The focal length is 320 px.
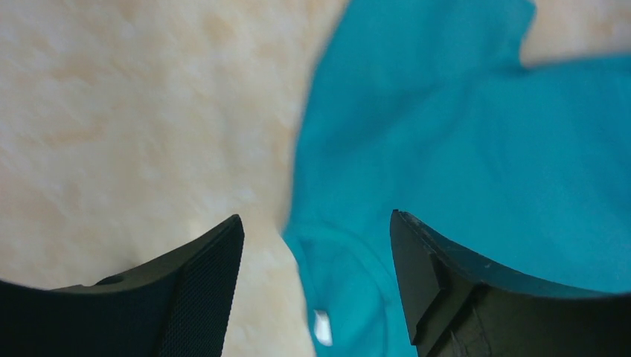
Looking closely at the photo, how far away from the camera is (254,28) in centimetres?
26.2

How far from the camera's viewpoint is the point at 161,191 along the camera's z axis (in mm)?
272

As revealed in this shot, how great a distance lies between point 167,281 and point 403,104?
235 millimetres

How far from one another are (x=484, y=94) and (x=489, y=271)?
23.1 centimetres

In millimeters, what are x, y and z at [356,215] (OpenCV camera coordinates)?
(30, 32, 278)

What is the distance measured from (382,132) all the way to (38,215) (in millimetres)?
300

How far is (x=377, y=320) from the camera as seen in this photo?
0.952 feet

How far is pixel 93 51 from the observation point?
259mm

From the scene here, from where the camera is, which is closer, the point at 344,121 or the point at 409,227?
the point at 409,227

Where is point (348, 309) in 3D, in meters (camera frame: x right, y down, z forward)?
(0.025, 0.117, 0.288)

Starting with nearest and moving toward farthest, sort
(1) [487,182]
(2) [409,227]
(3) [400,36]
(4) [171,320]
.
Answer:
(4) [171,320]
(2) [409,227]
(3) [400,36]
(1) [487,182]

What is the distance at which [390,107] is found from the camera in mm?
268

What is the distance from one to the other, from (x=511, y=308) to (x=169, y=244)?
10.85 inches

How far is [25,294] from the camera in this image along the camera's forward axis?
4.3 centimetres

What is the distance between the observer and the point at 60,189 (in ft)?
0.882

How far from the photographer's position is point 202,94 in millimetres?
266

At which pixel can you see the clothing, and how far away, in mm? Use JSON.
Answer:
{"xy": [446, 126], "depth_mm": 272}

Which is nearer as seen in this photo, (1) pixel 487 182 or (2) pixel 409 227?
(2) pixel 409 227
